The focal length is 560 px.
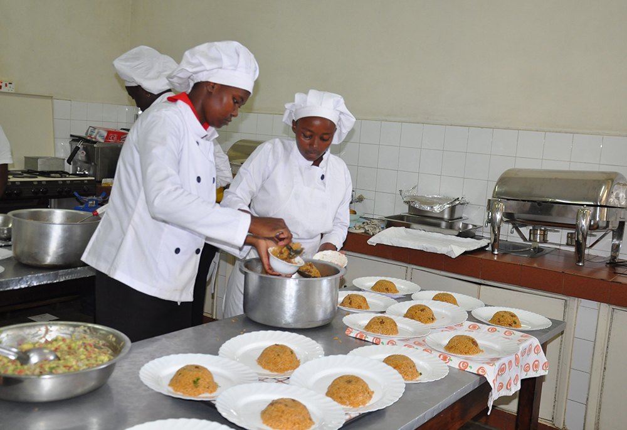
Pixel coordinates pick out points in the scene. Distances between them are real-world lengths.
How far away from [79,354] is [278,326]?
673 millimetres

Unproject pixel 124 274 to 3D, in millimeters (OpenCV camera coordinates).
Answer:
(-686, 214, 2021)

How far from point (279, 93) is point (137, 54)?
1.46m

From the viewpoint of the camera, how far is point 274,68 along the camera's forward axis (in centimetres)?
509

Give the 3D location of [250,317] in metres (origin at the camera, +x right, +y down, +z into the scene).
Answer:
(-0.22, 0.35, 1.92)

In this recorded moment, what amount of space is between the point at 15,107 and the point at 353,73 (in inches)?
123

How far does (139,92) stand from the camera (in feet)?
12.7

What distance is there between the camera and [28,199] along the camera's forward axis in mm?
4629

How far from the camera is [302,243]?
2865 millimetres

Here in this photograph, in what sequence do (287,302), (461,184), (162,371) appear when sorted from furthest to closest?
(461,184)
(287,302)
(162,371)

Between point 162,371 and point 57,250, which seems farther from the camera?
point 57,250

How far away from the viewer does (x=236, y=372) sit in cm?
151

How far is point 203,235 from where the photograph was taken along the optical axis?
1957 mm

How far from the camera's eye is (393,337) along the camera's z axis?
188 cm

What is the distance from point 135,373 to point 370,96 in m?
3.48

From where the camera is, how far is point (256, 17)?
5.20m

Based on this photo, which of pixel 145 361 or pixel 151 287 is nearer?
pixel 145 361

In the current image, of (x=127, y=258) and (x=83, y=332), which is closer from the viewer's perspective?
(x=83, y=332)

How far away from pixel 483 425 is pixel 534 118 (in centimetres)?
206

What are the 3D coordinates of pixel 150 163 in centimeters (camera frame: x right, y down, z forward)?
(-54, -17, 185)

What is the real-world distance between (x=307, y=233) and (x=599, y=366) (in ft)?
5.74

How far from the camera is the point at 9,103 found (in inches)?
200

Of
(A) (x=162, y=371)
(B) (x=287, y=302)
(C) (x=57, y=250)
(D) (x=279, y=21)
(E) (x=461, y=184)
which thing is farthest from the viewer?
(D) (x=279, y=21)
